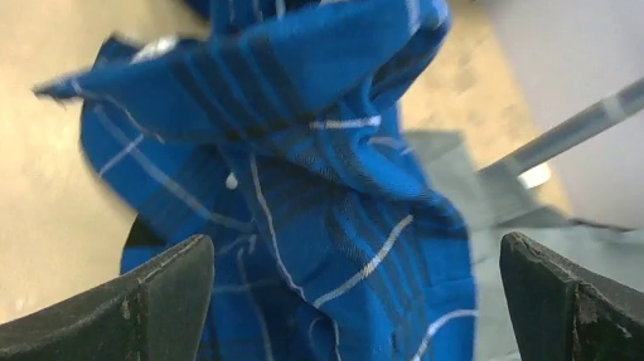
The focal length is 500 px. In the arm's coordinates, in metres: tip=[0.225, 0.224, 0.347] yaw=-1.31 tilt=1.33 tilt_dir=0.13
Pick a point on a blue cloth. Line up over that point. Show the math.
Blue cloth: pixel (344, 271)
Going straight down, the gripper lands at: (177, 342)
Gap right in the picture ≈ 0.016 m
Gap up in the picture ≈ 0.001 m
Picture right, in the arm's axes = (cos(yaw), sin(yaw)) = (cos(-1.31), sin(-1.31)) = (0.258, -0.966)
Picture up, in the arm's axes = (-sin(yaw), cos(yaw)) = (0.966, 0.258)
Move = gap right · picture right + gap up · picture up = 0.016 · (0.258, -0.966) + 0.001 · (0.966, 0.258) = (0.005, -0.015) m
Target = tip + move = (0.225, 0.224) + (0.005, -0.015) = (0.230, 0.209) m
Distance to move = √(0.005² + (-0.015)²) = 0.016 m
Lined up already (within 0.02 m)? 0.016 < 0.02, so yes
